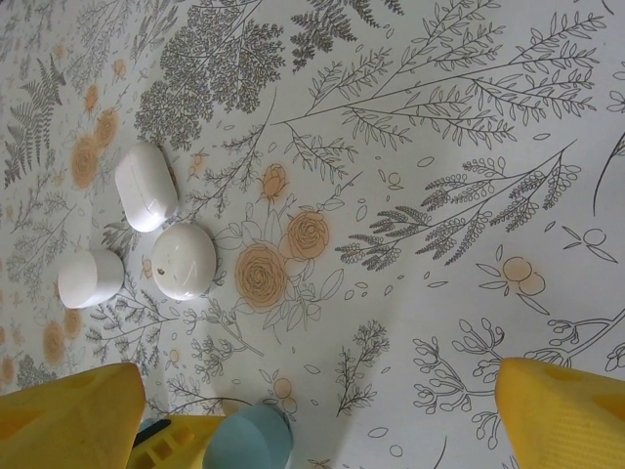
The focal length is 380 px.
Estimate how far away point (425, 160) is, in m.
0.178
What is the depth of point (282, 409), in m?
0.216
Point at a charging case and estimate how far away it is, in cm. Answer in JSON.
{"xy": [144, 183], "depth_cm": 25.3}
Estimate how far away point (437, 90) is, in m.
0.175
